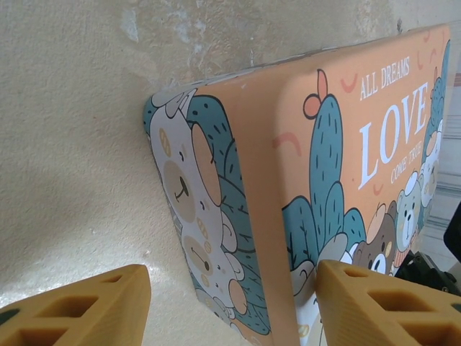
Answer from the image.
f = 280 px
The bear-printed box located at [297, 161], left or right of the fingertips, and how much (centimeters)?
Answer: right: 2
